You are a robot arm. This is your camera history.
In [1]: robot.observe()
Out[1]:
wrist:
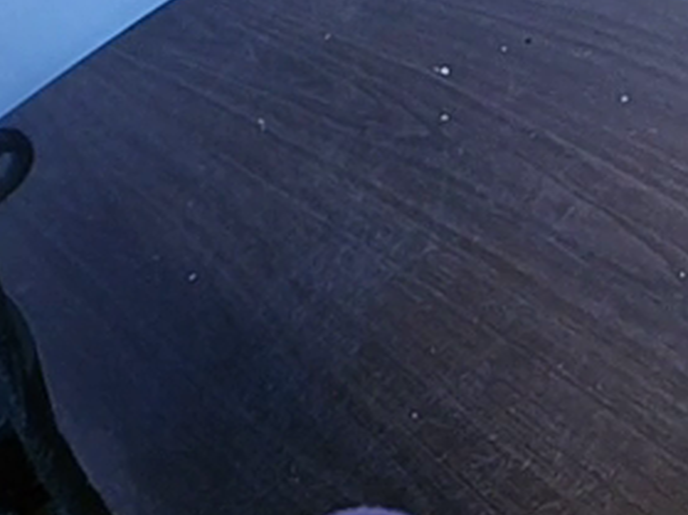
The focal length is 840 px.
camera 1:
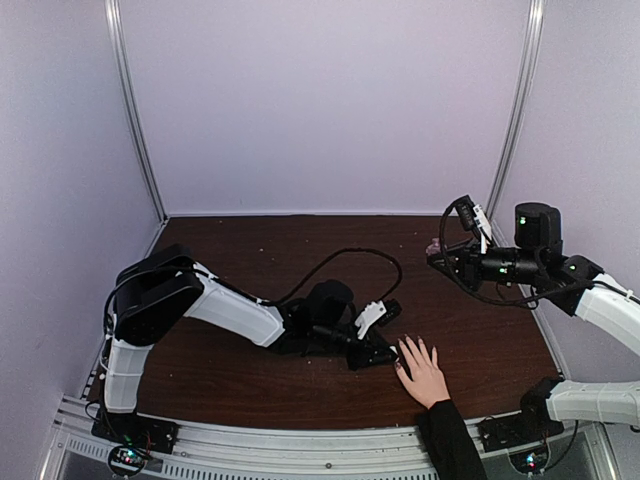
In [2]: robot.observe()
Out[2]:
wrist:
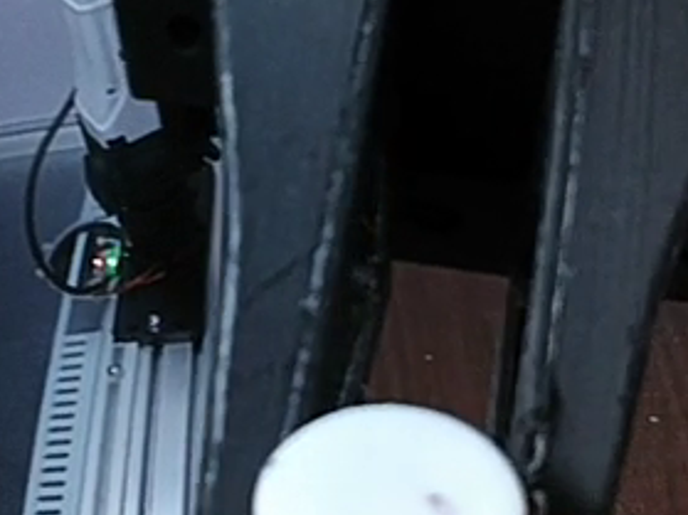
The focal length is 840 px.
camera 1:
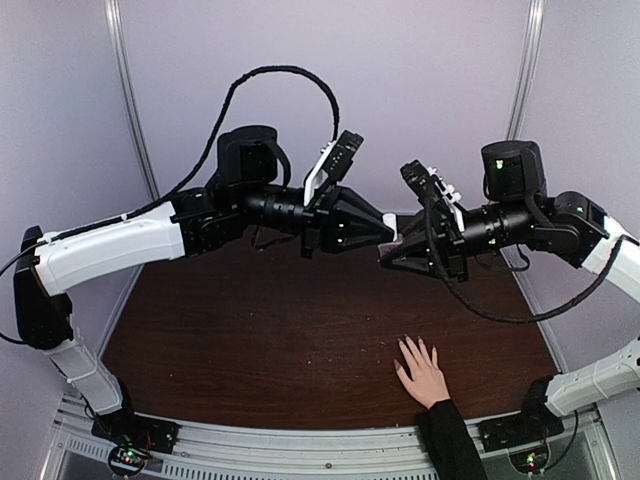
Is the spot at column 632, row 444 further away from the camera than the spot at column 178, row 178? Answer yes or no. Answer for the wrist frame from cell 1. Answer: no
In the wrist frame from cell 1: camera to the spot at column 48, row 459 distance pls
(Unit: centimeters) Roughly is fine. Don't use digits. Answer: twenty-three centimetres
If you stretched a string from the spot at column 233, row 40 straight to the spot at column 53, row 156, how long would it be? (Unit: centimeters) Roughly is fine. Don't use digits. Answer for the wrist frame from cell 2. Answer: seventy-seven centimetres
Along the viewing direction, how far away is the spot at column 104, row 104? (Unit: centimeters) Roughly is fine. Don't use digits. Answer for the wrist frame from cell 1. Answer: seventy-two centimetres
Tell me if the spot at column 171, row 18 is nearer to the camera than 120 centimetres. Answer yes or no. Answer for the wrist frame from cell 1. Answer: yes
